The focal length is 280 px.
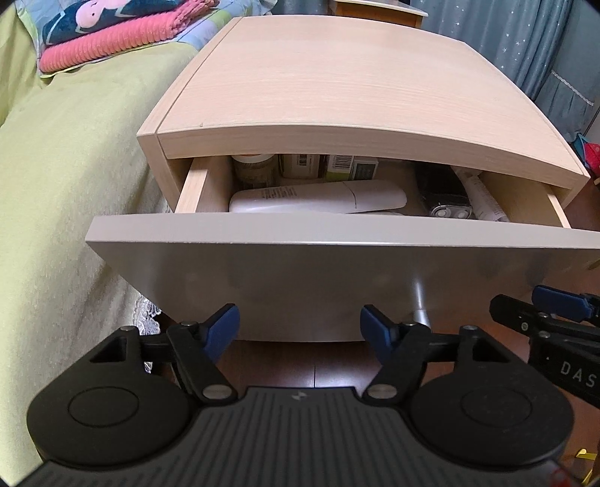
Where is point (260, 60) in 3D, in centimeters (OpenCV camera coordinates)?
(-4.0, -16.4, 20.8)

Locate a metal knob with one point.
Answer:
(419, 299)

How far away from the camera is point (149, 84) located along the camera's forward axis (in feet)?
1.198

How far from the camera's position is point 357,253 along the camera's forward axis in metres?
0.111

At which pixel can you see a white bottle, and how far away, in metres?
[319, 200], 0.237 metres

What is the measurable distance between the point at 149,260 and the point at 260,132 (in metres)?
0.095

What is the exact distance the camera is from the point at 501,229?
4.37 inches

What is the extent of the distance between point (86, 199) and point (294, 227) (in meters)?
0.295

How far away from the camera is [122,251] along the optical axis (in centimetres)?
11.3

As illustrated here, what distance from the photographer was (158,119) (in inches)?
6.27

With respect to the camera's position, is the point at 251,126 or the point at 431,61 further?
the point at 431,61

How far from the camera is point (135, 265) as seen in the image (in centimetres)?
12.4

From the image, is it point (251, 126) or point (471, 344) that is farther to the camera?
point (251, 126)

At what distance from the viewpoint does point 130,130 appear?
1.065ft

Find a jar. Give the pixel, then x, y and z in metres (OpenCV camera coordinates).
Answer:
(253, 168), at (-0.047, -0.069, 0.246)

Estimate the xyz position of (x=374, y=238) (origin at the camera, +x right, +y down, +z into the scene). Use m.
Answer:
(0.027, -0.003, 0.107)

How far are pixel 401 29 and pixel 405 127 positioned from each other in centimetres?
31.1

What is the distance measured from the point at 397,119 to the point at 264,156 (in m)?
0.122

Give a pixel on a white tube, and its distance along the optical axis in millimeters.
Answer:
(481, 197), 259 millimeters

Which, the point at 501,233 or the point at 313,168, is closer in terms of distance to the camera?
the point at 501,233

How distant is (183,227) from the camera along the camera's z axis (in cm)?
10.9

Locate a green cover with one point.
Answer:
[67,157]
